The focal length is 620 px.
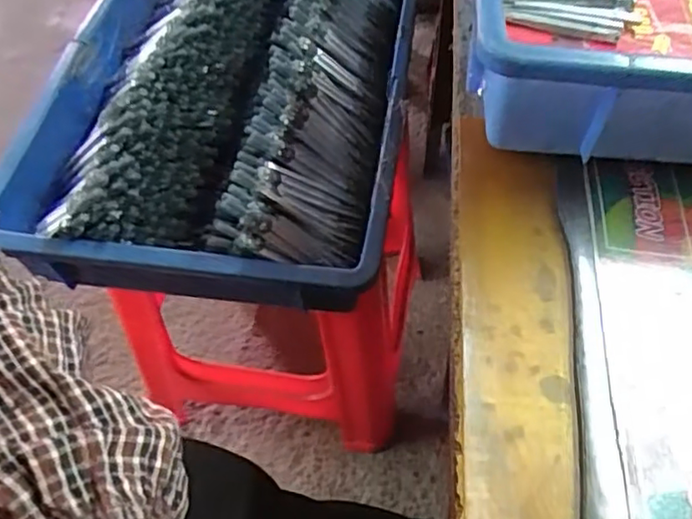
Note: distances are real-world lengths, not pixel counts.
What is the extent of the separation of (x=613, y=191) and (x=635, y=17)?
16.7 centimetres

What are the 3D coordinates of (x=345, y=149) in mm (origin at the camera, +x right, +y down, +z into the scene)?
(1, -94, 528)

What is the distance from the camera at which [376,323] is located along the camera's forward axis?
2.539ft

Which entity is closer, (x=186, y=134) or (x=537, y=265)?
(x=537, y=265)

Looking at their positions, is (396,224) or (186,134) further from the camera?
(396,224)

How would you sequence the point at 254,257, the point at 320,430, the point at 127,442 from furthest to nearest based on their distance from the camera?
the point at 320,430 > the point at 254,257 > the point at 127,442

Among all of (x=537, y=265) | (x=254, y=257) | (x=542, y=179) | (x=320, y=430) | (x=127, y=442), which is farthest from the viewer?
(x=320, y=430)

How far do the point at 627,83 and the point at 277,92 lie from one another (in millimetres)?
292

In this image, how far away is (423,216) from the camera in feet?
3.563

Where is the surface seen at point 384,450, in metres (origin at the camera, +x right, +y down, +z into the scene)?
(0.058, 0.282, 0.911)

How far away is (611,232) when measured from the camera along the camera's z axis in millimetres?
321

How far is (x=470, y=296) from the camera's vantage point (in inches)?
11.79

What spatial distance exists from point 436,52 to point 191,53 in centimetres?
55.4

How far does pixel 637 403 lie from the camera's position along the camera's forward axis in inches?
10.39

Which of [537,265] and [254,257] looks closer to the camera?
[537,265]

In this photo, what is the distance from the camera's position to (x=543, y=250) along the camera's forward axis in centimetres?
31.6

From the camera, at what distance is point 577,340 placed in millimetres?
283

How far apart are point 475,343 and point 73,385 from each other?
0.170m

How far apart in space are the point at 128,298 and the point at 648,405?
58.3cm

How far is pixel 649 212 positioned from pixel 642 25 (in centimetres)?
16.6

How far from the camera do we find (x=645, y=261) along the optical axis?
1.021ft

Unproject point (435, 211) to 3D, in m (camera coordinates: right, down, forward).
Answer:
(0.159, -0.084, 1.081)

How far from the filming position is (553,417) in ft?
0.874
